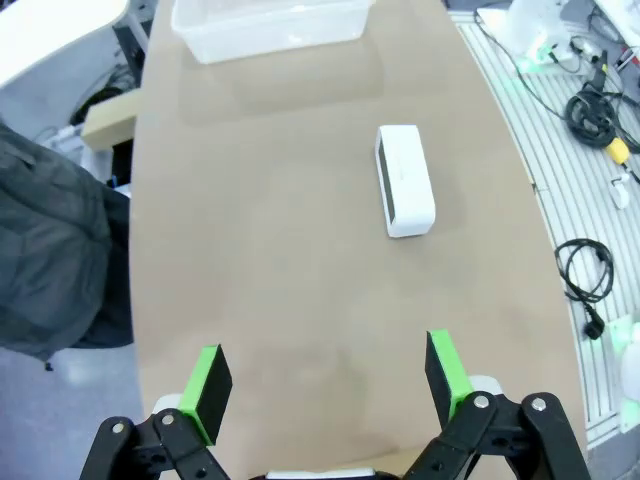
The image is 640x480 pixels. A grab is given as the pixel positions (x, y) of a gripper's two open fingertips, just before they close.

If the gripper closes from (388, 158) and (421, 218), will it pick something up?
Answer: No

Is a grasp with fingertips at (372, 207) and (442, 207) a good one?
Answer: Yes

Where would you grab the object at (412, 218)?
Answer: [[370, 178], [439, 196]]

